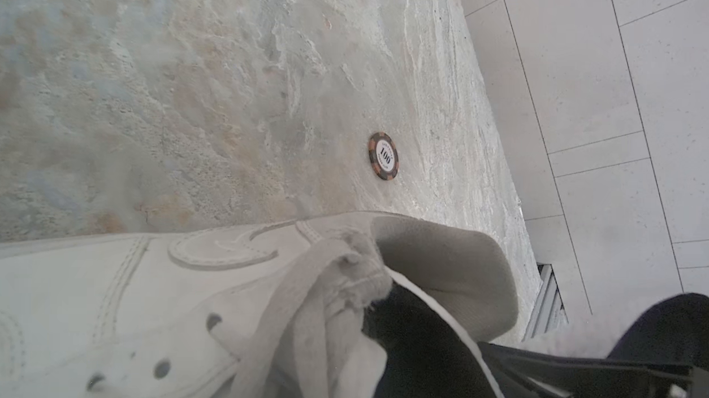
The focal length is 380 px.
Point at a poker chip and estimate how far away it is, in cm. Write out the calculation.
Location: (382, 147)
Edges: (374, 133), (392, 178)
Size in pixels = √((392 − 374)² + (178 − 133)²) = 48 px
Actual size ≈ 3.9 cm
Distance = focal length × actual size ÷ size in pixels = 380 × 3.9 ÷ 48 = 30.9 cm
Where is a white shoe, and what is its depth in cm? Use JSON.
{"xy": [16, 333], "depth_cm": 11.7}
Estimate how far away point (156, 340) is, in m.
0.118
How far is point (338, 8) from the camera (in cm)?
30.9
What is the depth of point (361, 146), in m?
0.299
